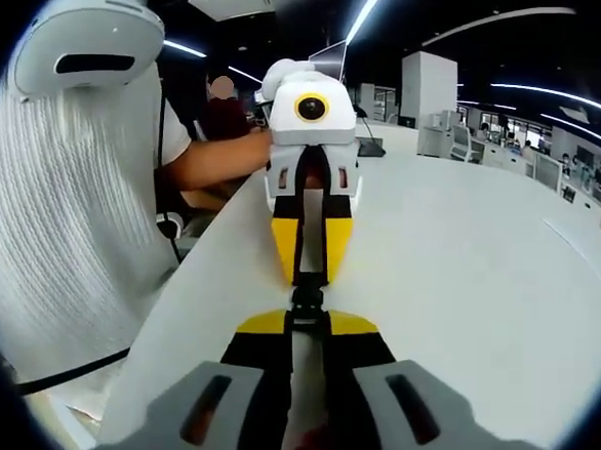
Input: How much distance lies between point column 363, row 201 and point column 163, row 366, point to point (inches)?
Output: 11.7 inches
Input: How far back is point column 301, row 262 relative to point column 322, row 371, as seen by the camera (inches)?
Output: 3.4 inches
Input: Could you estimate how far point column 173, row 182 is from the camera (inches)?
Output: 13.6 inches
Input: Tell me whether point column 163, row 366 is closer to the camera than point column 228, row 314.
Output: yes
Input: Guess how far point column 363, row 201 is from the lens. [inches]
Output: 11.7 inches
